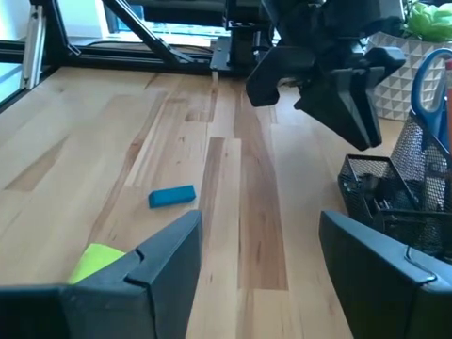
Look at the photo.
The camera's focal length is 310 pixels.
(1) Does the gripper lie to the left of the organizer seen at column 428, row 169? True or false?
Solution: true
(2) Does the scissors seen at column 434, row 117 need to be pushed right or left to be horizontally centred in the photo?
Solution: left
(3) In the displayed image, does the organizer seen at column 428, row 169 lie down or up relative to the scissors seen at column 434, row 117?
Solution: down
